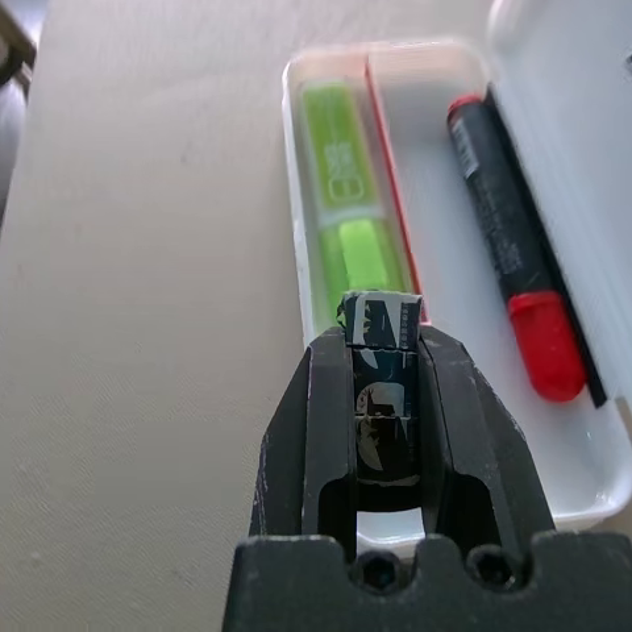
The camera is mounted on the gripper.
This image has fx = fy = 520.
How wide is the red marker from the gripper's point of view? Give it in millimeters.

I'd say 16 mm.

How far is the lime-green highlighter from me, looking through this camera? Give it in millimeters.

Somewhere near 184 mm.

